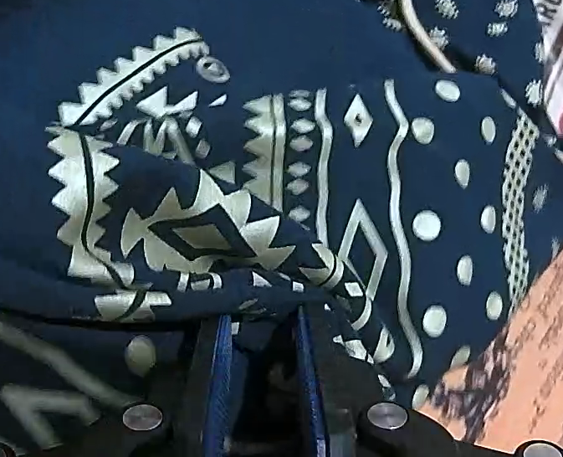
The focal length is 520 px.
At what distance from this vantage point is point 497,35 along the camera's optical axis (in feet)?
0.693

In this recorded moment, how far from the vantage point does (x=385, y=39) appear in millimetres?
194

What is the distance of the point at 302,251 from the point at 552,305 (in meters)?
0.145

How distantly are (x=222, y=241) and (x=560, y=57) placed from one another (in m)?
0.238

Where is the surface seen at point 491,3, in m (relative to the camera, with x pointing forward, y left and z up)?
(0.214, -0.101, 0.105)

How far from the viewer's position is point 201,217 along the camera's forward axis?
109mm

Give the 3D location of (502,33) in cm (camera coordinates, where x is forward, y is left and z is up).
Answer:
(21.1, -10.4, 8.8)

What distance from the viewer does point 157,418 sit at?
3.04 inches

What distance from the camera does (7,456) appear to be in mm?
66

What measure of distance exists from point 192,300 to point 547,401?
6.16 inches

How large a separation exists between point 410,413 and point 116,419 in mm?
48

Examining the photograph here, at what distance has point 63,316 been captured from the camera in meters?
0.101

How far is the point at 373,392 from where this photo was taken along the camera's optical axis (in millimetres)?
88

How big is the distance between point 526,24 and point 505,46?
0.020 meters

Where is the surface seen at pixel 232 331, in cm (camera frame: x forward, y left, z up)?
(10.6, 1.0, -2.2)

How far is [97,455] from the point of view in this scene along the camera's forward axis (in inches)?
2.67

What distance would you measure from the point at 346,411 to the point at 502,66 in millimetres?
186

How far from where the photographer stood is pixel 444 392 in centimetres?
16.5
